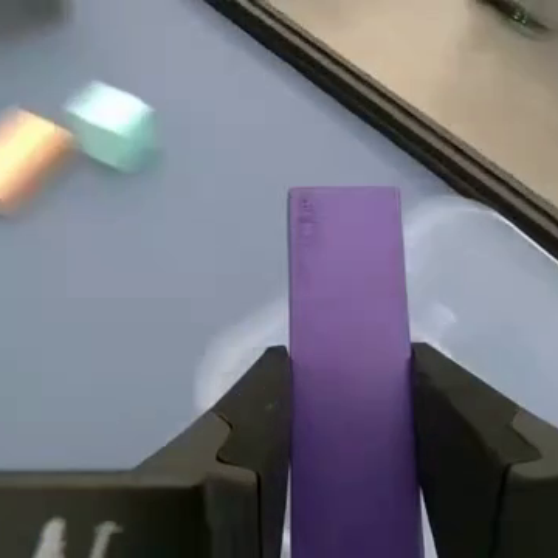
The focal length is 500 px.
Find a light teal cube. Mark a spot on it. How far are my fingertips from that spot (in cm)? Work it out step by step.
Where the fingertips would meet: pixel (339, 368), depth ~ 10.9 cm
Light teal cube: pixel (112, 124), depth ~ 27.6 cm
Ahead = object depth - fingertip depth = 27.6 - 10.9 = 16.7 cm
Right of the fingertips ~ -10.9 cm
Down from the fingertips ~ -10.6 cm
Straight-line distance = sqrt(ahead**2 + right**2 + down**2) = sqrt(16.7**2 + (-10.9)**2 + (-10.6)**2) = 22.6 cm
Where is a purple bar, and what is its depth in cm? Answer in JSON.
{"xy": [357, 496], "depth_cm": 9.2}
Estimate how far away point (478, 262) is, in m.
0.210
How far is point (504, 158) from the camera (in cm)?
169.8
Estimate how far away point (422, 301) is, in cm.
24.0
